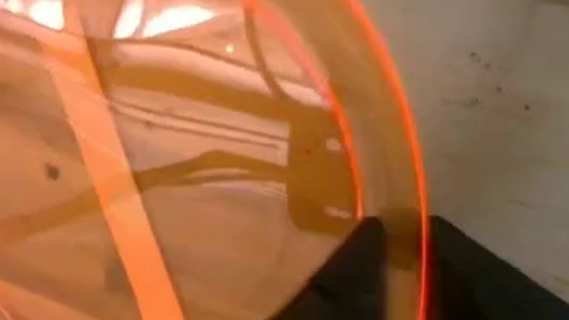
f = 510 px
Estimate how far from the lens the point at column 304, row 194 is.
Approximately 0.118m.
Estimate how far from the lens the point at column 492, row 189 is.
Approximately 0.101m.
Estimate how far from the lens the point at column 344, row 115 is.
Approximately 0.111m.
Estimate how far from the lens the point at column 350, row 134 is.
Approximately 0.111m.
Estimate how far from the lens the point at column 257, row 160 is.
Approximately 0.122m.
